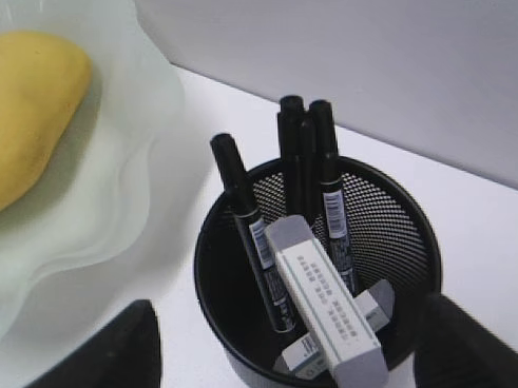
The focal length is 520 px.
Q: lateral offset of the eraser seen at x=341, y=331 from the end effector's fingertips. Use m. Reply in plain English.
Lining my fingers up with the eraser seen at x=341, y=331 takes a sideways move of 0.015 m right.
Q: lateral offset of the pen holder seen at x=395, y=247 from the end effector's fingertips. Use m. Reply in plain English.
Lining my fingers up with the pen holder seen at x=395, y=247 takes a sideways move of 0.041 m right.
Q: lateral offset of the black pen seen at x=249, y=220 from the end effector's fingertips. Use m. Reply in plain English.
Lining my fingers up with the black pen seen at x=249, y=220 takes a sideways move of 0.014 m left.
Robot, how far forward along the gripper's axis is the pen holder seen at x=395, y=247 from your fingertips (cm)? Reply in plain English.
Only counting the approach direction, the pen holder seen at x=395, y=247 is forward of the fingertip plane by 7.9 cm.
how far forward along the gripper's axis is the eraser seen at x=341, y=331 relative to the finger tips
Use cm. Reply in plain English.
For the fingertips to be even with the eraser seen at x=341, y=331, the arm must advance 3.0 cm.
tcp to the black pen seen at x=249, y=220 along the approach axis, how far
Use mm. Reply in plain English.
Measured along the approach axis, the fingertips are short of the black pen seen at x=249, y=220 by 63 mm.
